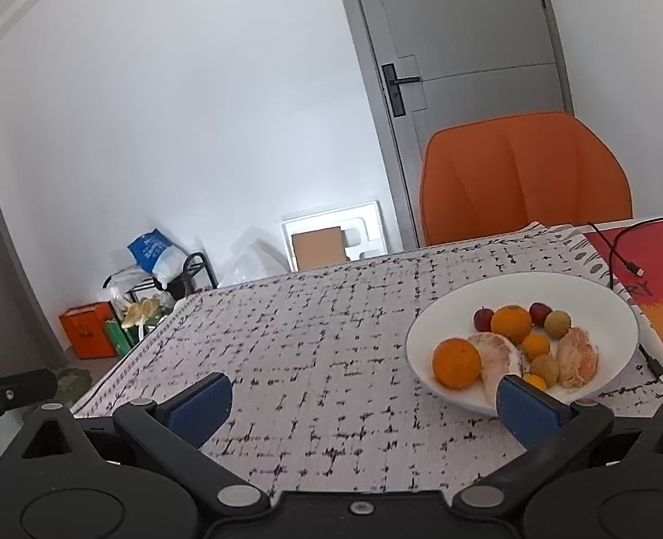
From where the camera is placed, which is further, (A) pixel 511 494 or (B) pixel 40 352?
(B) pixel 40 352

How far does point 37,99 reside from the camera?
74.41 inches

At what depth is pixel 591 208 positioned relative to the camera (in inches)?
29.32

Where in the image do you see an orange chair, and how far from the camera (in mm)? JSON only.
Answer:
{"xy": [522, 177], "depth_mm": 820}

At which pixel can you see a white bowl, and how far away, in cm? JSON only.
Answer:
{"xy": [611, 311], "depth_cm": 30.7}

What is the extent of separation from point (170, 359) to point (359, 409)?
12.09 inches

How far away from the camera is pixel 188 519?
0.05 meters

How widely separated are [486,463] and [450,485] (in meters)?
0.03

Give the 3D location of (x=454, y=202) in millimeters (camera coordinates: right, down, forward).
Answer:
(244, -134, 793)

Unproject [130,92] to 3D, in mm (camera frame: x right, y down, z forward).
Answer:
(-1054, -908, 1825)

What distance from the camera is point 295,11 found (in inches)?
61.66

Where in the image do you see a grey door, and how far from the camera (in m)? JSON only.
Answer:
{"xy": [461, 11], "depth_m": 1.438}

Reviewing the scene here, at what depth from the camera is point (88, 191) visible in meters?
2.08

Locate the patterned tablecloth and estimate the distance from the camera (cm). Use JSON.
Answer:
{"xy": [339, 332], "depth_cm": 46.9}

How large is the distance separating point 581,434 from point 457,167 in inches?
31.80

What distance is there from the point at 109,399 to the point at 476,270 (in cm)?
50.6

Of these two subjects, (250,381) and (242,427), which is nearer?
(242,427)

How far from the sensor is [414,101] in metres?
1.63

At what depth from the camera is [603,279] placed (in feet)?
1.29

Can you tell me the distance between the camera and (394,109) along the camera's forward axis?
166.4 cm

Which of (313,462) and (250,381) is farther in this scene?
(250,381)
